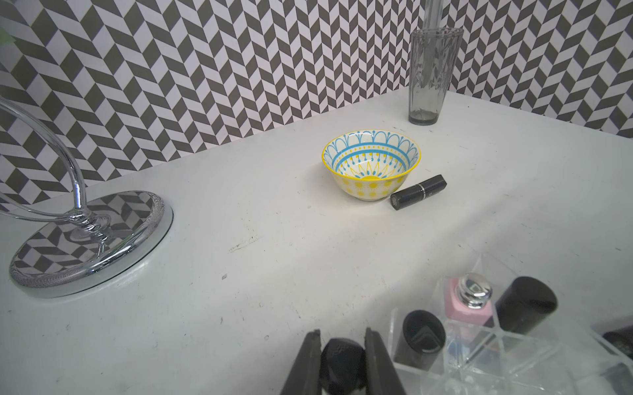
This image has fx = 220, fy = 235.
What depth would a depth sensor at the camera report for the glossy black tube at (x=343, y=363)? A rough figure will do. Reply in plain English.
Answer: The glossy black tube at (x=343, y=363) sits about 75 millimetres away.
Determine the left-right offset of the glossy black tube at (x=343, y=363) from the fingertips. A rough figure will do. Reply in plain English.
Answer: Should be 2 millimetres to the right.
